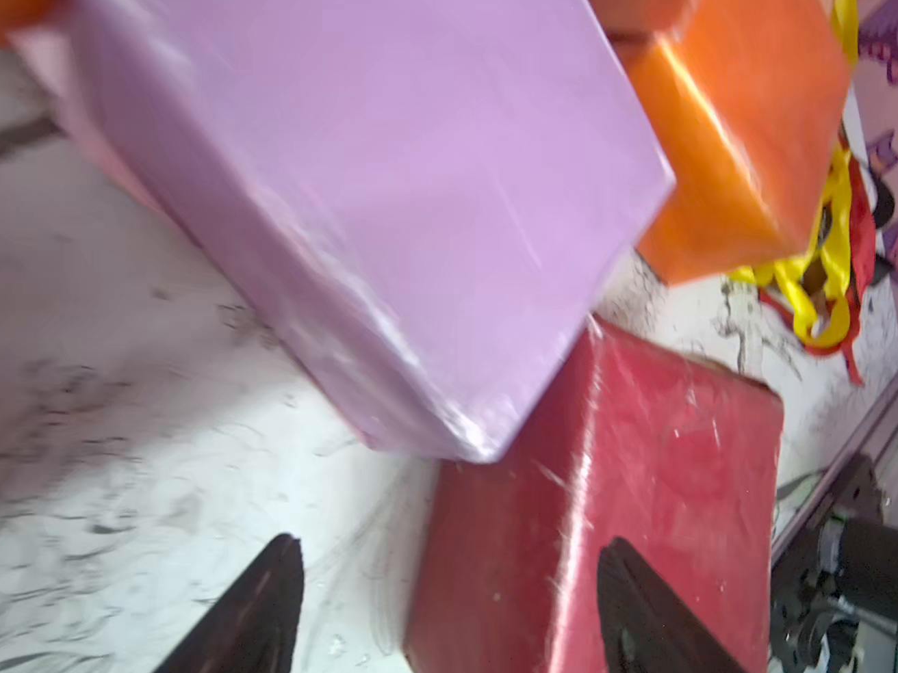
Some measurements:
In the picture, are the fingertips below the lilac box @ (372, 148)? Yes.
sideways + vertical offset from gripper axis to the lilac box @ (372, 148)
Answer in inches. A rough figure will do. Move the gripper 1 inch to the left and 3 inches up.
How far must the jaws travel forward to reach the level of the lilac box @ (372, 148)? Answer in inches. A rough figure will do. It's 2 inches.
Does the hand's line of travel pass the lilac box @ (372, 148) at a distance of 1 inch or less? no
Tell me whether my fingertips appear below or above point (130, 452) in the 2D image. The fingertips appear below point (130, 452) in the 2D image.
